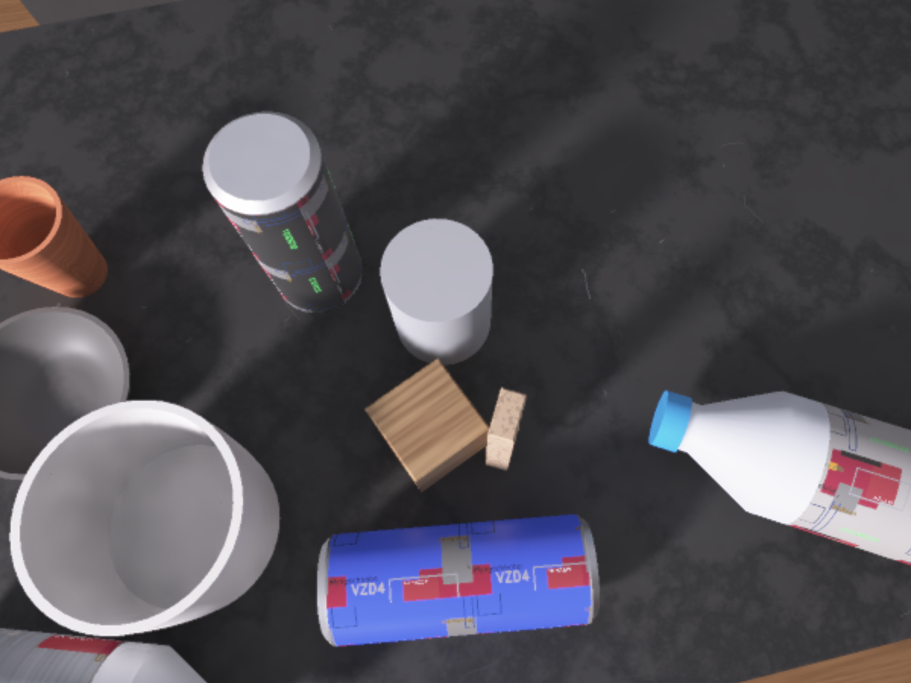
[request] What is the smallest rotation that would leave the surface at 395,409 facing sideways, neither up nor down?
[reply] 90°
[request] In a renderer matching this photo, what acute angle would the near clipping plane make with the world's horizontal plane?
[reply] 18°
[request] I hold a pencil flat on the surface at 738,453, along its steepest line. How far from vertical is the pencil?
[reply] 51°
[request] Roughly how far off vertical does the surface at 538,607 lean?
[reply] 51°
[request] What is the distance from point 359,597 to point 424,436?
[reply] 3 inches
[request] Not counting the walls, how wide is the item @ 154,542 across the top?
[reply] 4 inches
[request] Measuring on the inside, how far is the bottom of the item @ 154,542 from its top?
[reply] 3 inches
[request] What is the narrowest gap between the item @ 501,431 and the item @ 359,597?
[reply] 1 inch
